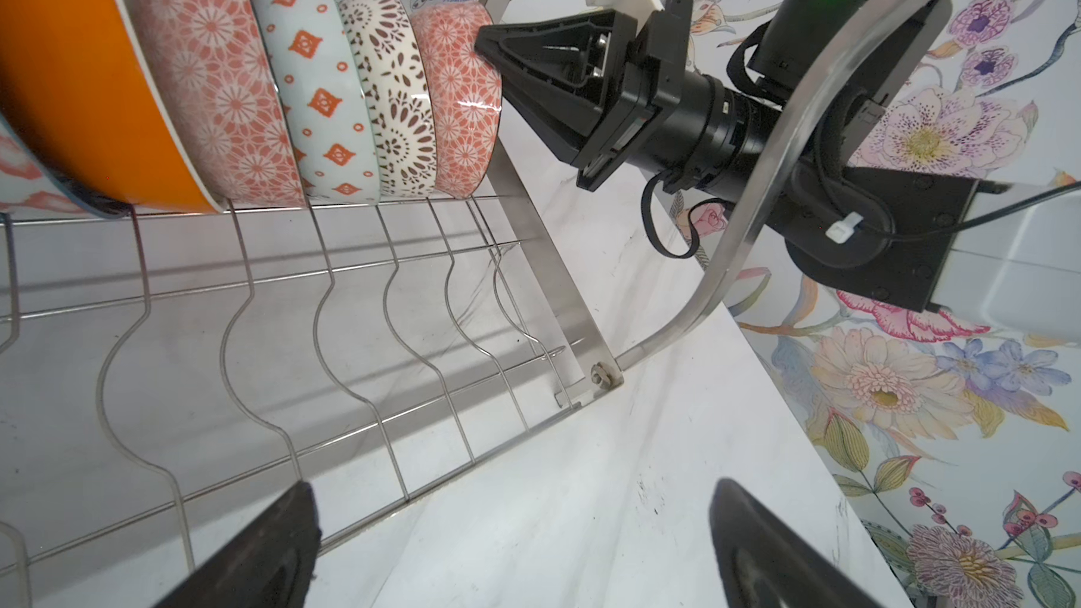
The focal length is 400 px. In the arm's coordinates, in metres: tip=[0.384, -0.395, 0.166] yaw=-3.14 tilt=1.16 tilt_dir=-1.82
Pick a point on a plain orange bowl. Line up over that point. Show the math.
Plain orange bowl: pixel (50, 46)
Spot straight below the gripper: (360, 554)
Error right in the picture ≈ -0.150 m
Error up in the picture ≈ 0.120 m
Picture right, in the arm's axes = (cos(yaw), sin(yaw)) = (cos(-3.14), sin(-3.14)) = (-1.000, -0.002)
Picture up, in the arm's axes = (-sin(yaw), cos(yaw)) = (0.002, -1.000)
Move = error right × picture right + error up × picture up = -0.150 × (-1.000, -0.002) + 0.120 × (0.002, -1.000) = (0.150, -0.120) m
Target = tip + move = (0.384, -0.395) + (0.150, -0.120) = (0.534, -0.515) m
Length of the move = √(0.150² + (-0.120)²) = 0.192 m
Lined up before the move (within 0.02 m)? 0.192 ≥ 0.02, so no
